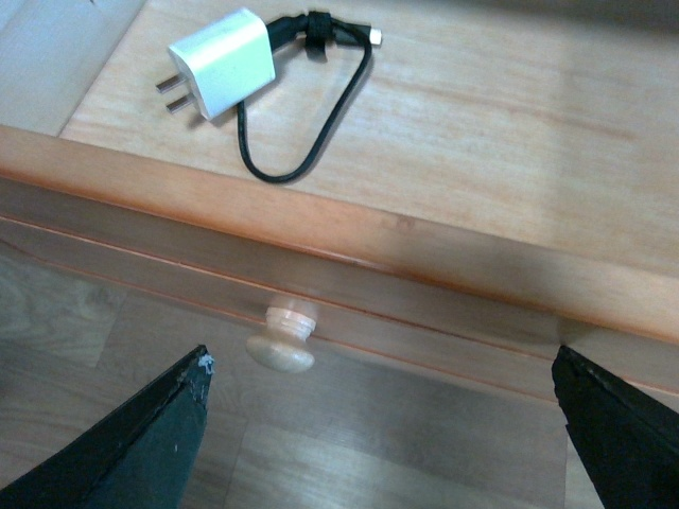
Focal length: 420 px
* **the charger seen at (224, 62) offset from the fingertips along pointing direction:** 14.9 centimeters.
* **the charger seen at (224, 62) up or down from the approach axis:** Up.
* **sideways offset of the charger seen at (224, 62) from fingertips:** 6.5 centimeters left.
